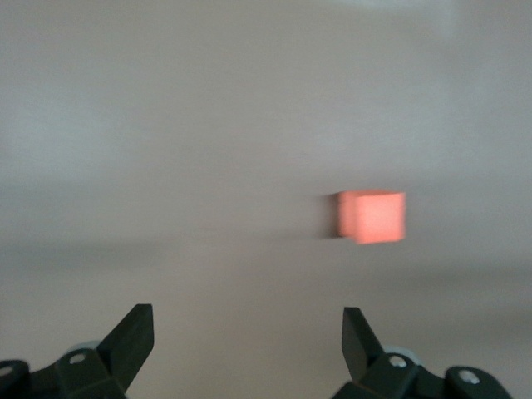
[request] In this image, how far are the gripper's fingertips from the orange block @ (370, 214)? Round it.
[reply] 28 cm
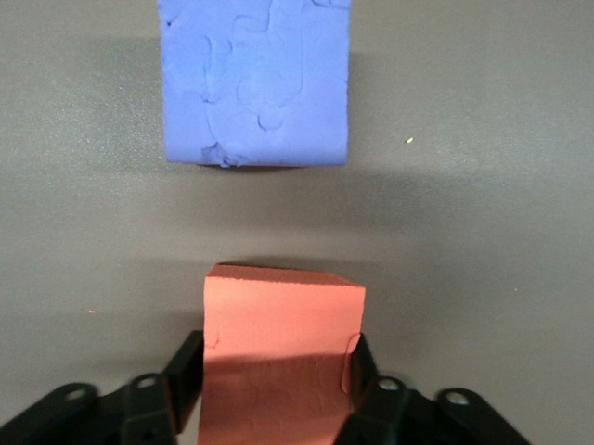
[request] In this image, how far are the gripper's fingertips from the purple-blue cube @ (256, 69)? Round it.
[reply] 12 cm
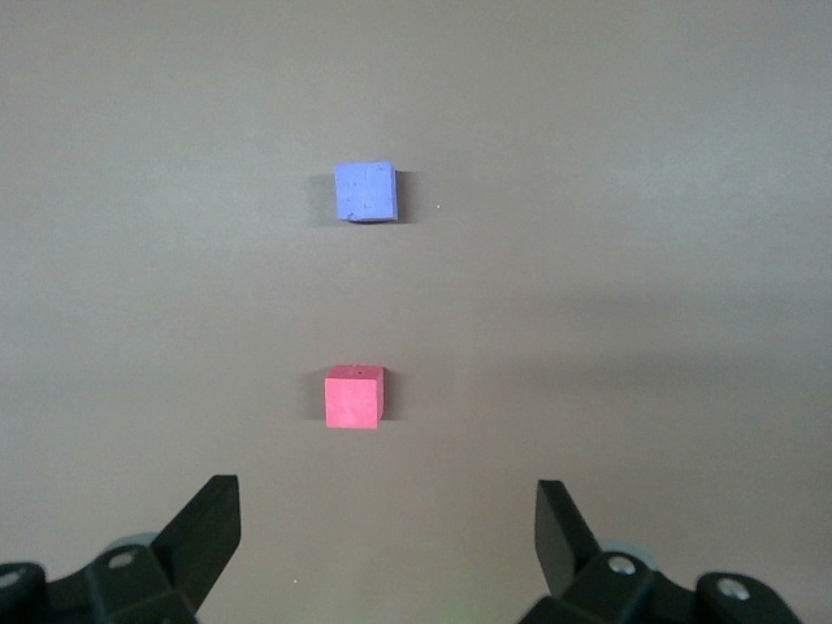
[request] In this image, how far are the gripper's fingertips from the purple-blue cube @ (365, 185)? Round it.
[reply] 43 cm
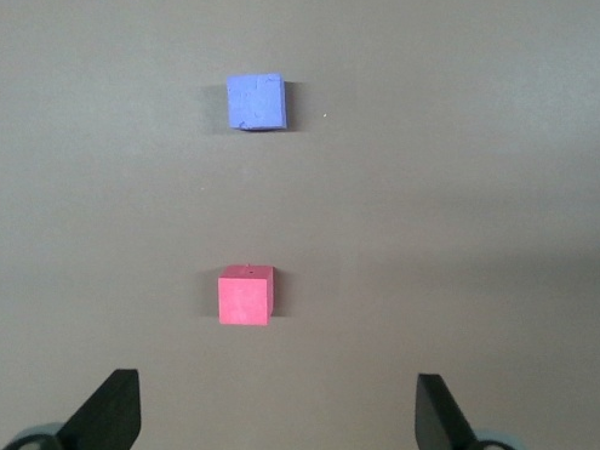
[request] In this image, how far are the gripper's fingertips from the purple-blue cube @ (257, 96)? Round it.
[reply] 43 cm
